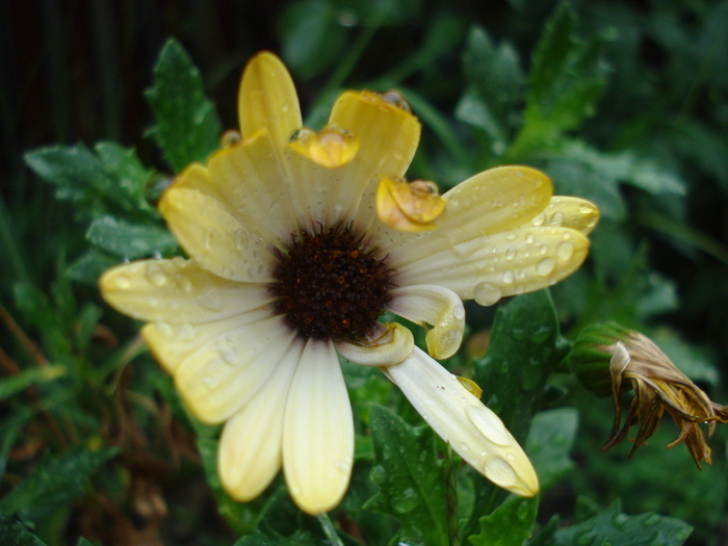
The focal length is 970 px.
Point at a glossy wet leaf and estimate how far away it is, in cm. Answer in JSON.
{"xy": [182, 109], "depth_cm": 14.1}
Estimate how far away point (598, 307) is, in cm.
17.9
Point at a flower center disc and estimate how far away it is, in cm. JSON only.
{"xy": [331, 285], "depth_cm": 11.9}
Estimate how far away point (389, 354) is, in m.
0.110
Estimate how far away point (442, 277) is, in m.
0.114
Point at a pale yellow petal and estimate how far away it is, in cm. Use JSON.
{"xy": [501, 263], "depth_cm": 10.9}
